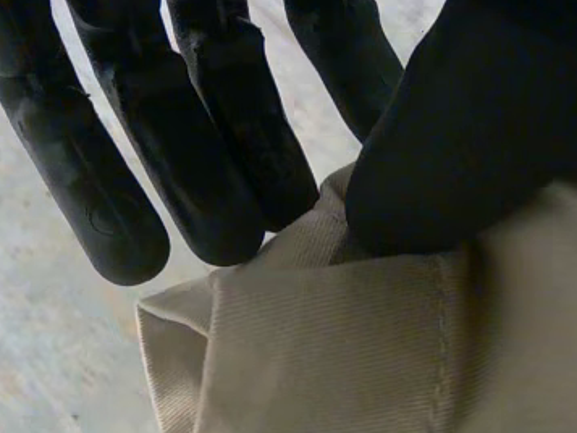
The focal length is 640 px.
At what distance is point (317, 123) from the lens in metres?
0.685

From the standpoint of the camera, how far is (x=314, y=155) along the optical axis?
2.227ft

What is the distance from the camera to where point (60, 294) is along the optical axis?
668mm

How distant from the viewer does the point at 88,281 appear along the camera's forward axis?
0.669 metres
